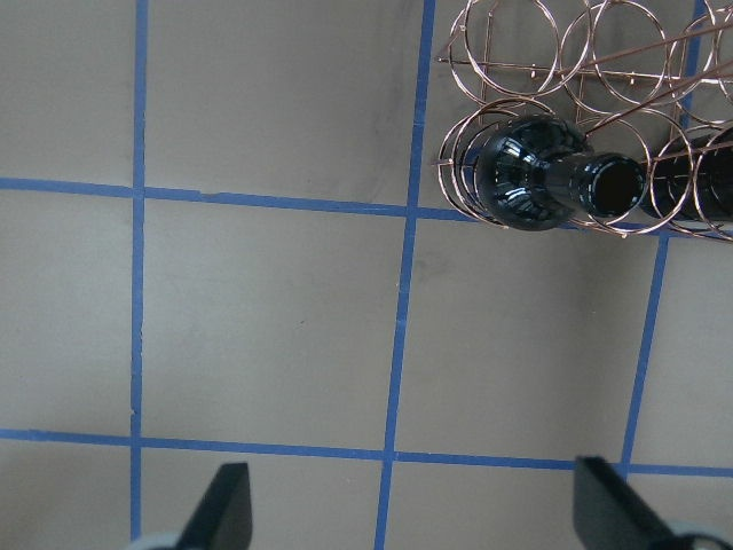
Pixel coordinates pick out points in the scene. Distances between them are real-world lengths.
Operator: I'm wondering how far the spot at column 282, row 301 is from the spot at column 702, row 460.
Robot: ~17.7 in
Operator: Please verify whether the lens is less than 30 in from the spot at column 394, row 407.
Robot: yes
Operator: What's the depth to the spot at column 490, row 295?
Robot: ~19.6 in
Operator: Report the depth value at the spot at column 5, row 230.
Robot: ~18.7 in
Operator: Checking: how far is the spot at column 701, row 251 from my camera right now?
Robot: ~19.6 in
